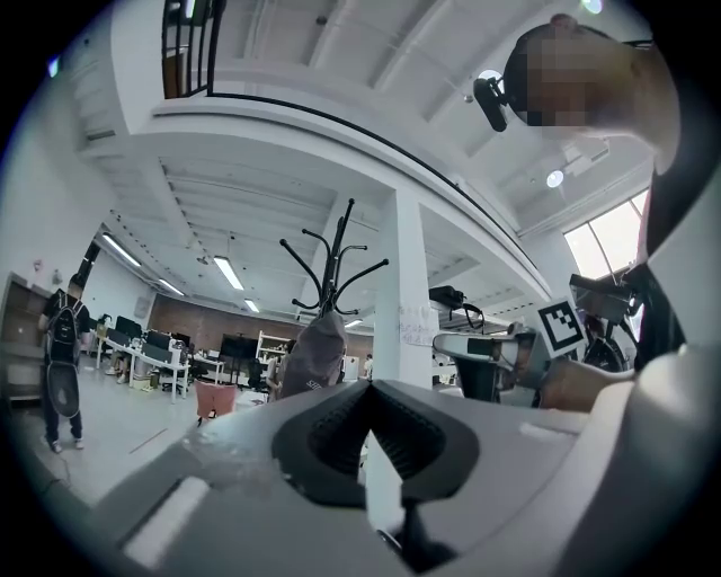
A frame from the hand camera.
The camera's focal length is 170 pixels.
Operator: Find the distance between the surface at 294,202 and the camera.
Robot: Its depth is about 153 centimeters.
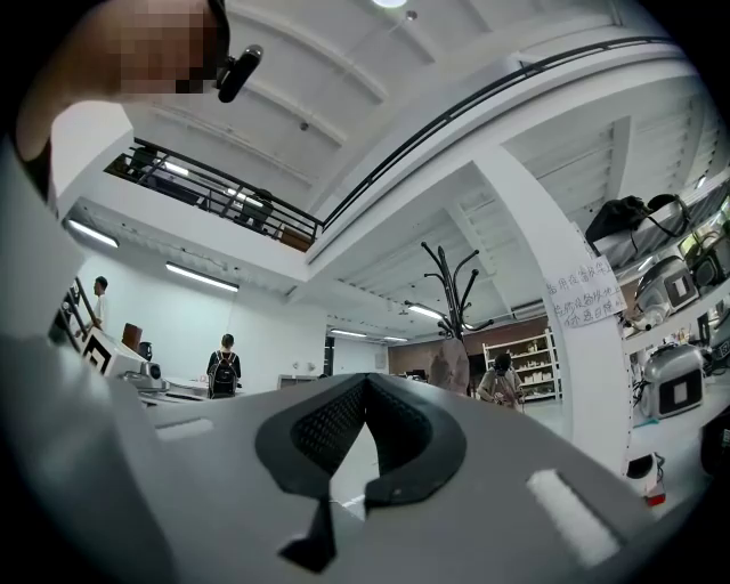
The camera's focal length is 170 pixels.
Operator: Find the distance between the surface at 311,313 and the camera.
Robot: Its depth is about 361 centimeters.
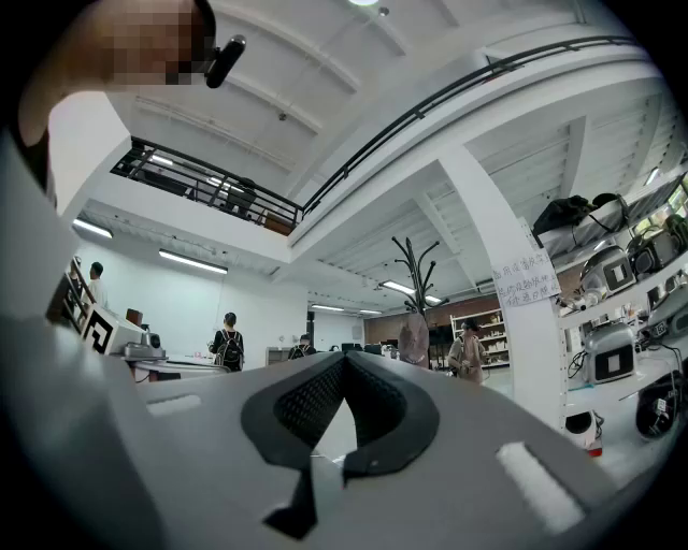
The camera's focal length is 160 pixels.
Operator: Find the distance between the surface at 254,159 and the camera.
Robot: Its depth is about 366 centimeters.
